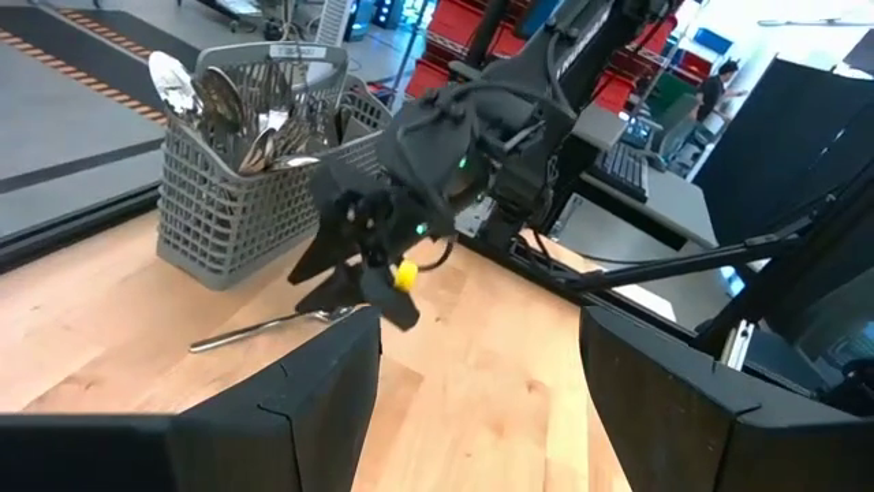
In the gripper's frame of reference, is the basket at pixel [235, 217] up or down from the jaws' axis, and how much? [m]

down 0.05 m

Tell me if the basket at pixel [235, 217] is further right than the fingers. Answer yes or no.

no

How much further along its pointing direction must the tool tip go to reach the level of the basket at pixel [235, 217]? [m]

about 0.28 m

